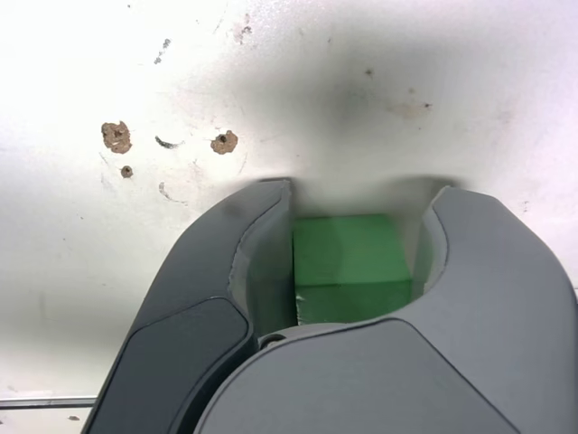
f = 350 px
camera range to point (508, 130) ... 12.8 cm
nearer the camera, point (376, 398) or point (573, 242) ... point (376, 398)
range to point (245, 157) ... 13.4 cm
